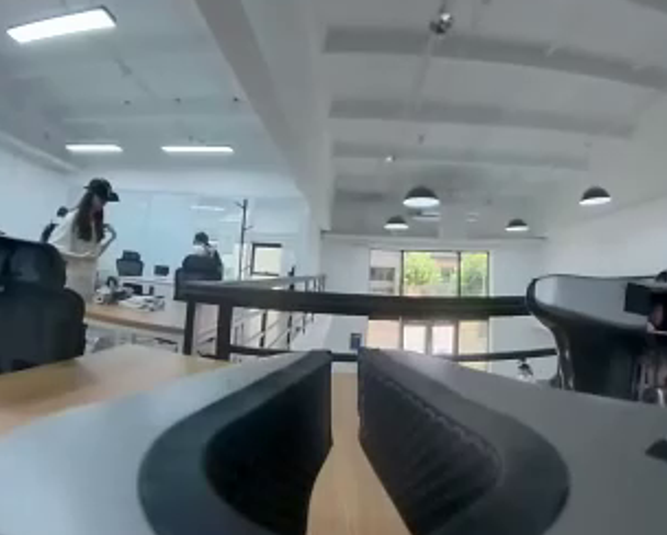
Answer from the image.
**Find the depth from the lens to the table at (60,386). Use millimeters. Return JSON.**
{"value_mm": 748}

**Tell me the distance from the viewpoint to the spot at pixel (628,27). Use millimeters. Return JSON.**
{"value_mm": 2411}

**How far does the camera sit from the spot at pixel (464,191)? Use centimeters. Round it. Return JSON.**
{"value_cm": 689}

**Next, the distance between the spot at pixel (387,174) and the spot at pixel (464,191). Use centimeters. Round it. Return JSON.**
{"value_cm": 179}

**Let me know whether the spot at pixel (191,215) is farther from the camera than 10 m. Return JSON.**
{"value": false}

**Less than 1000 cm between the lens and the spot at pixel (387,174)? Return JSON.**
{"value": true}

